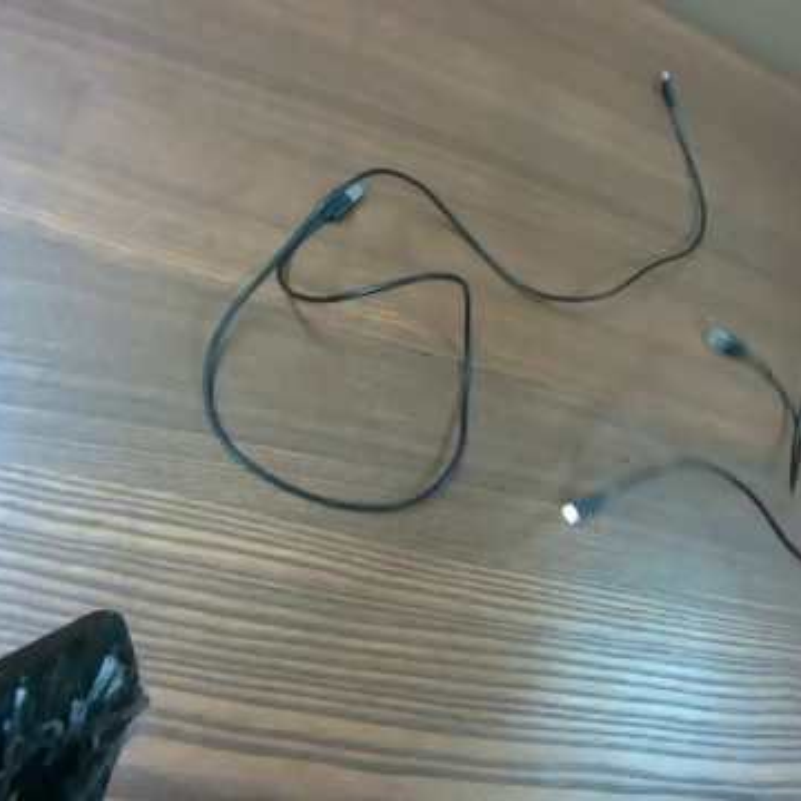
Q: The small plug @ x=341, y=203 within 30 inches of the fingers' ends?
(A) No
(B) Yes
A: B
